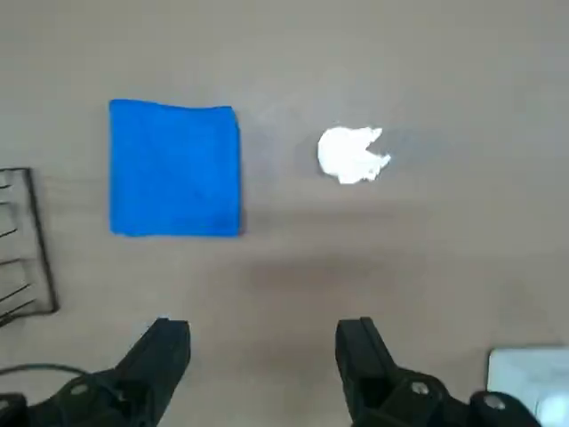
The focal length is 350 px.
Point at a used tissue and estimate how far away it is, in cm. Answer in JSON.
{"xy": [353, 156], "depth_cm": 49.5}
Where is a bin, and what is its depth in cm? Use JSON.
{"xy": [531, 378], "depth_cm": 47.9}
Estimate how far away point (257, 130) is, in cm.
49.9
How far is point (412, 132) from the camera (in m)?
0.500
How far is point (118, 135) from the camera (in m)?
0.468
